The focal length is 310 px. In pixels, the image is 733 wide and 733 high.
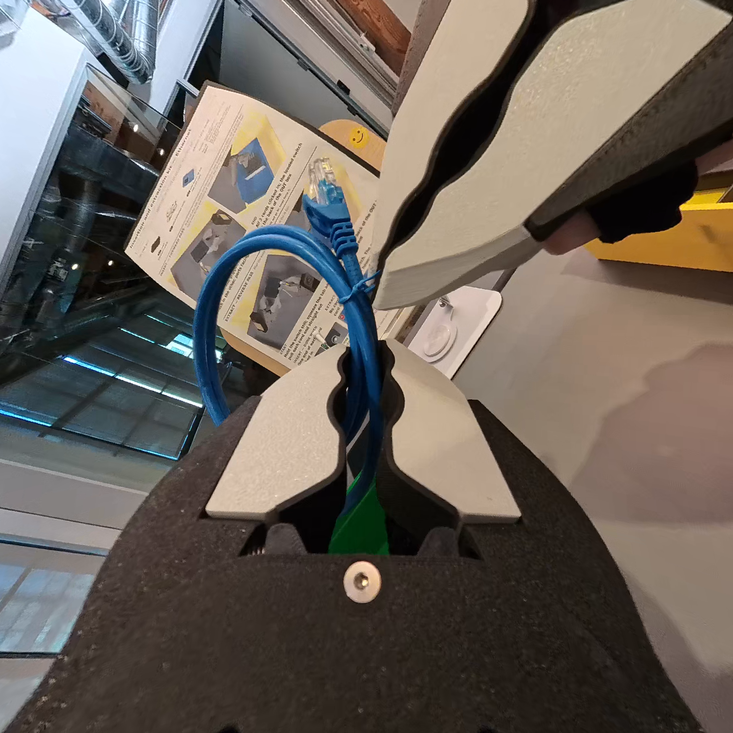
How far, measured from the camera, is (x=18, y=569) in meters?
2.220

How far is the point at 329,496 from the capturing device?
70 mm

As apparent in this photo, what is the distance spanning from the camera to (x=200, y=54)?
3.139m

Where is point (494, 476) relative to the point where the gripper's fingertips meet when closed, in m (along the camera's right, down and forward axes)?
(0.031, 0.034, -0.073)

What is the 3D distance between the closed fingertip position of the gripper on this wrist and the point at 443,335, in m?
0.424

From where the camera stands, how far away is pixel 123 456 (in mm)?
3580

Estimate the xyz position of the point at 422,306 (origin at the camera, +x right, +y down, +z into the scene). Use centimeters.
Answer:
(12.1, -13.0, 66.7)

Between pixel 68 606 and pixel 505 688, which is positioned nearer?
pixel 505 688

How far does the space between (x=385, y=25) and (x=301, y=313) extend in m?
2.960

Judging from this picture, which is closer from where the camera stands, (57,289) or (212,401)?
(212,401)

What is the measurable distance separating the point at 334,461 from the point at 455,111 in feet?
0.321

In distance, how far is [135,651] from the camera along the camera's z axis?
0.137ft

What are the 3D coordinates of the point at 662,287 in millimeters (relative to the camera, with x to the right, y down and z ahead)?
(291, -78, 303)

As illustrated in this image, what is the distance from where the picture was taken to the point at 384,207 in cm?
10.1

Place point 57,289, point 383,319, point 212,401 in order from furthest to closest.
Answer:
1. point 57,289
2. point 383,319
3. point 212,401

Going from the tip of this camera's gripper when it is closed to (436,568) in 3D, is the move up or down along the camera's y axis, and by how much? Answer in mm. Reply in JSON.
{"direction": "down", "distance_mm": 42}

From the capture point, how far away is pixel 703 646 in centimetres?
19.4

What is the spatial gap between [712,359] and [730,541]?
0.447 feet

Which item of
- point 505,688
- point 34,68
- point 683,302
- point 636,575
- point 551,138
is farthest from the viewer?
point 34,68

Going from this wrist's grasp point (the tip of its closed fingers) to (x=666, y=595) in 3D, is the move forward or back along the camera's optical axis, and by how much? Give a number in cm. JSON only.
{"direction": "forward", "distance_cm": 7.1}

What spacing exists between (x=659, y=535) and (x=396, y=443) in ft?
0.923

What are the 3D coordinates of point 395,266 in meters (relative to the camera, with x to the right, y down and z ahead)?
(0.009, -0.032, 0.098)

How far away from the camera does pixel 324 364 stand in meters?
0.110

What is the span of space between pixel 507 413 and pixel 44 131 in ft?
9.974

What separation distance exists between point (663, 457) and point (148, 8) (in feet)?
13.292

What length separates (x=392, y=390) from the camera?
9.9 centimetres

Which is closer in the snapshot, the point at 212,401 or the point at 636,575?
the point at 212,401
